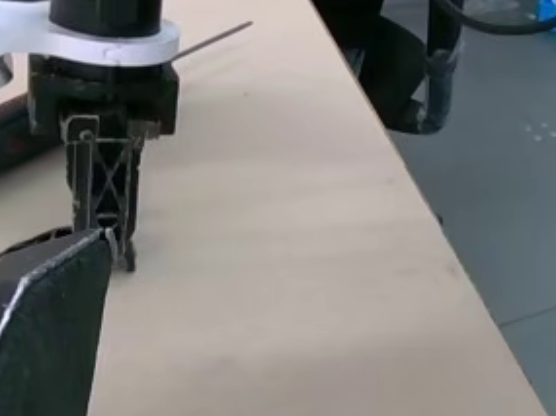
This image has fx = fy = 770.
Checking: how far is point (225, 362) from my camera right now? Round it. Reply in plain English.

It's about 33 cm away.

Let me know the depth of point (51, 129). Round it. Reply in plain English.

The camera is 34 cm from point (51, 129).

I'd like to know which is nearer the camera: point (36, 403) or point (478, 346). Reply in plain English.

It looks like point (36, 403) is nearer.

What distance separates point (478, 413) from the camera? Round it. Reply in plain English.

Close to 30 cm.

